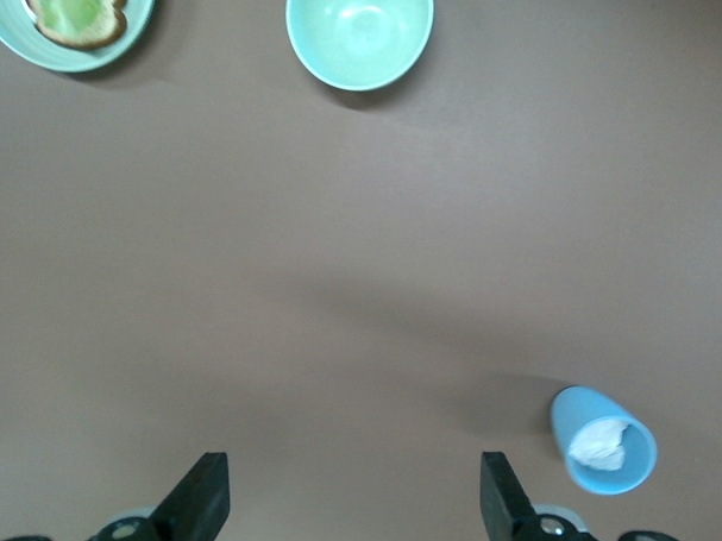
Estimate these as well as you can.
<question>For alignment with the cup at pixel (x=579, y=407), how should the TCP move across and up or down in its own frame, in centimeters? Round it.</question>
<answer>right 21; down 8</answer>
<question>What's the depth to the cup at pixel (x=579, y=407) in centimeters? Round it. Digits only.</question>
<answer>46</answer>
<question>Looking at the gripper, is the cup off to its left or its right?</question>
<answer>right</answer>
